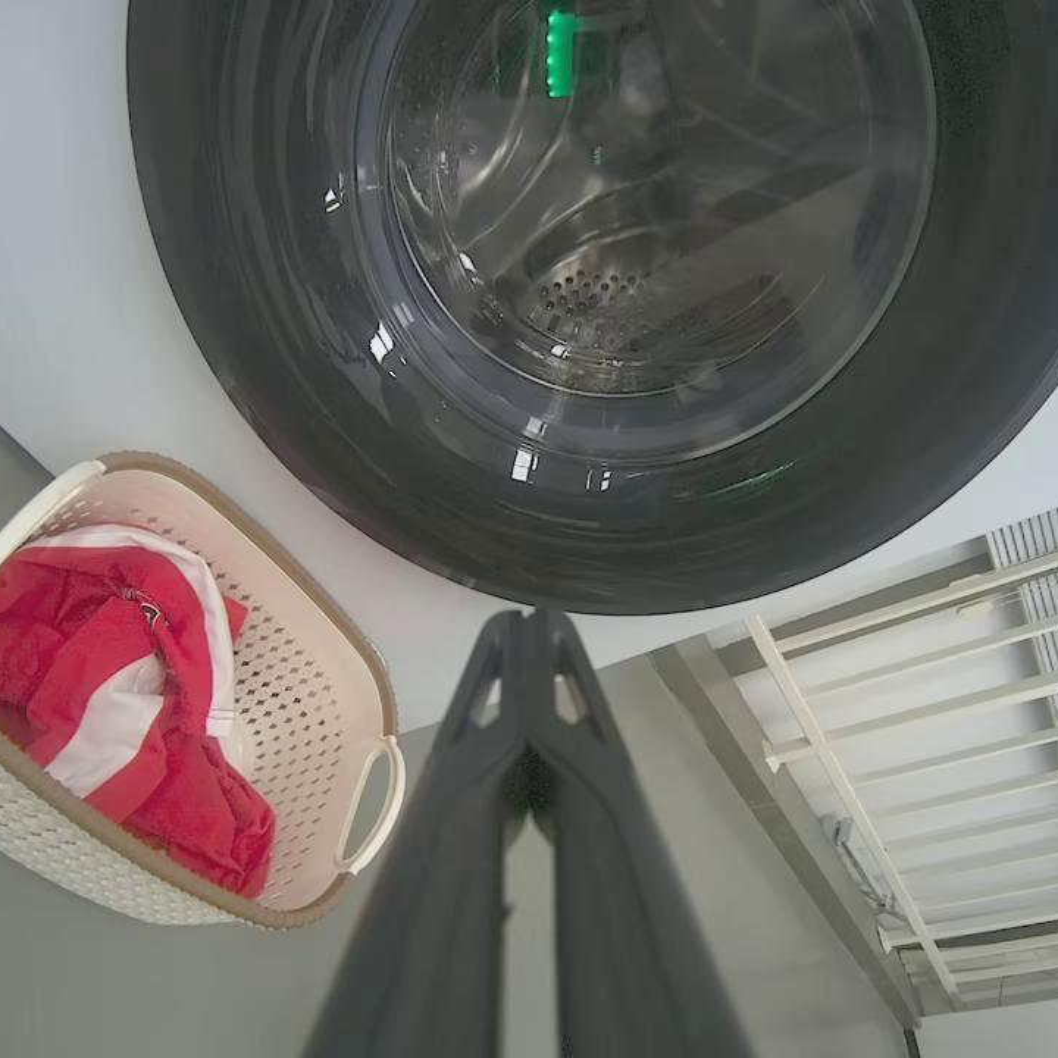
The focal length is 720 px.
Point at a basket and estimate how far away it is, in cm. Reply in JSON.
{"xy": [313, 732], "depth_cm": 60.9}
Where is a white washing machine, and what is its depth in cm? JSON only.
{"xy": [634, 306], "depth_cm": 45.3}
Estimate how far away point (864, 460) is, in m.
0.42
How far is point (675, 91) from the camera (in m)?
0.38
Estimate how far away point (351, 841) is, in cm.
56.3
